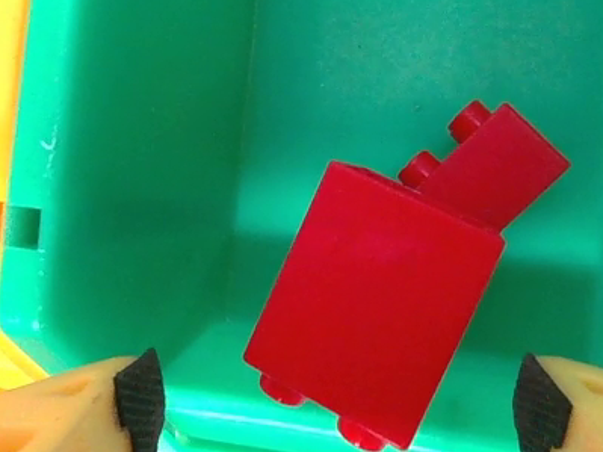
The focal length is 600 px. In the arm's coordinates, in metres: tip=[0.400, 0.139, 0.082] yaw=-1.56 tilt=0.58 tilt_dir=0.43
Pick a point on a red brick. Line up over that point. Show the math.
Red brick: pixel (378, 300)
Spot straight below the gripper: (350, 370)
Error right in the picture: about 0.005 m
Error up in the picture: about 0.012 m
Picture right, in the arm's axes = (cos(yaw), sin(yaw)) = (cos(-1.56), sin(-1.56)) = (0.011, -1.000)
Picture up, in the arm's axes = (-sin(yaw), cos(yaw)) = (1.000, 0.011)
Move = error right * picture right + error up * picture up = 0.005 * (0.011, -1.000) + 0.012 * (1.000, 0.011) = (0.012, -0.005) m
New position = tip + move = (0.400, 0.139) + (0.012, -0.005) = (0.412, 0.134) m
Distance to move = sqrt(0.012^2 + (-0.005)^2) = 0.013 m
Lined up before moving (within 0.02 m)? 0.013 < 0.02, so yes
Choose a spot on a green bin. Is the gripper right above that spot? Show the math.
Green bin: pixel (121, 95)
Spot straight below the gripper: (350, 370)
Error right in the picture: about -0.042 m
Error up in the picture: about 0.049 m
Picture right, in the arm's axes = (cos(yaw), sin(yaw)) = (cos(-1.56), sin(-1.56)) = (0.011, -1.000)
Picture up, in the arm's axes = (-sin(yaw), cos(yaw)) = (1.000, 0.011)
Move = error right * picture right + error up * picture up = -0.042 * (0.011, -1.000) + 0.049 * (1.000, 0.011) = (0.049, 0.043) m
New position = tip + move = (0.400, 0.139) + (0.049, 0.043) = (0.449, 0.182) m
Distance to move = sqrt(0.049^2 + 0.043^2) = 0.065 m
Lined up (within 0.02 m)? 0.065 >= 0.02, so no
